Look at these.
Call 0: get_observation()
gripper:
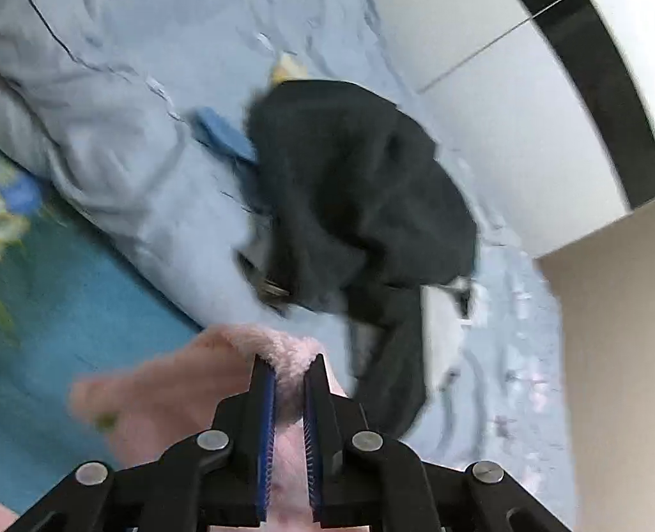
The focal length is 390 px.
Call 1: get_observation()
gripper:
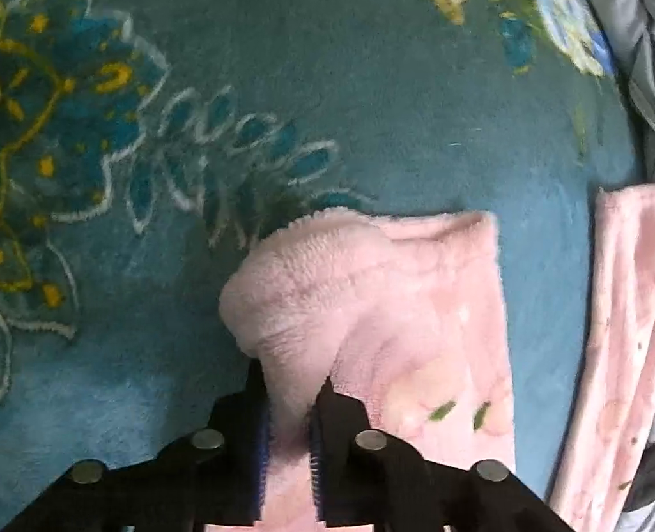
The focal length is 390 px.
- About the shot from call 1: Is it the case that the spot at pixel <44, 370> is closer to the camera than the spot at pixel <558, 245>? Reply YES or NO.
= YES.
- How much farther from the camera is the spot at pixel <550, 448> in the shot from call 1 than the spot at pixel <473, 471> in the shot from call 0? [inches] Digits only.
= 7.2
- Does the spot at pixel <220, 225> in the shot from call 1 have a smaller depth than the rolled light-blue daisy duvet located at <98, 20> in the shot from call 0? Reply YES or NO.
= YES.
